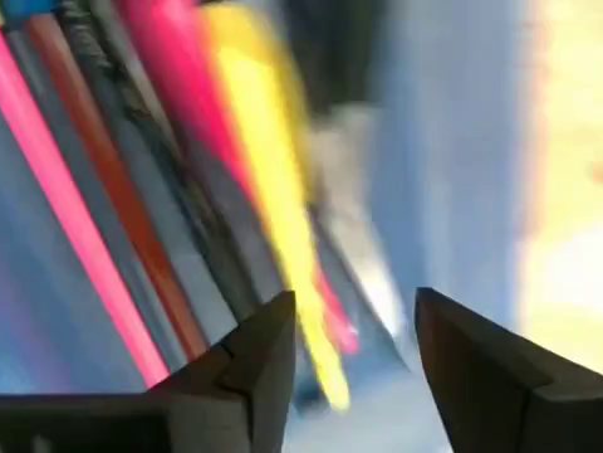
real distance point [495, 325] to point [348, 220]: 0.067 metres
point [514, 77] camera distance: 0.147 metres
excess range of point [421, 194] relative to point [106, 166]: 0.040 metres
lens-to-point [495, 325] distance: 0.080 metres
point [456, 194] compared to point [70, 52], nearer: point [70, 52]
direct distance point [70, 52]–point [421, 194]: 0.115 metres
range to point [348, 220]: 0.139 metres
